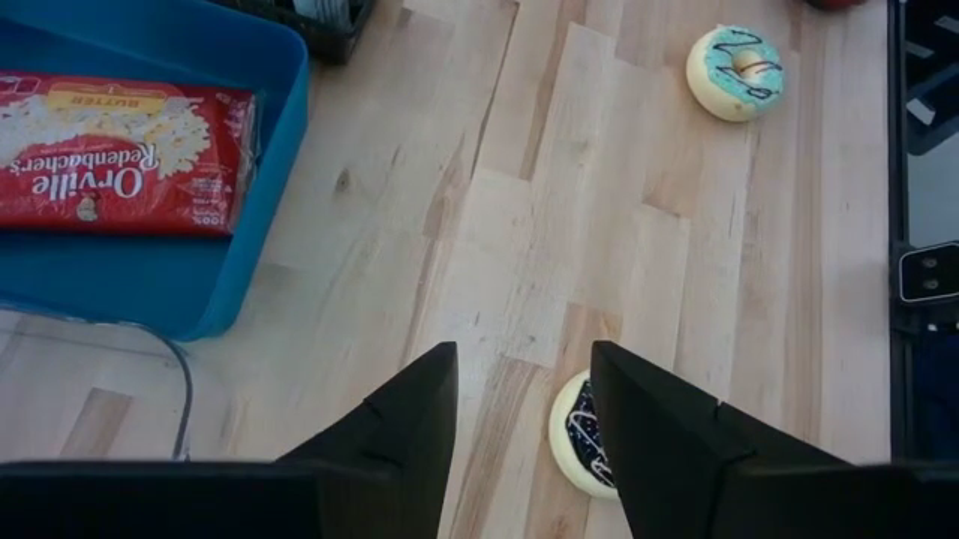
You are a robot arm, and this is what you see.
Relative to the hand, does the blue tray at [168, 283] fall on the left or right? left
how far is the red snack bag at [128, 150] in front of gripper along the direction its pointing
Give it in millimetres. about 189 millimetres
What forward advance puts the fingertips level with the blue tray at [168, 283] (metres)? about 0.175 metres
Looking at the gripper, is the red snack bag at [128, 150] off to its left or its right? left
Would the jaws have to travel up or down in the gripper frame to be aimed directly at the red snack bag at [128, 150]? up
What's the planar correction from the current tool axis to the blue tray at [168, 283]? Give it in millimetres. left by 202 millimetres, down by 50 millimetres
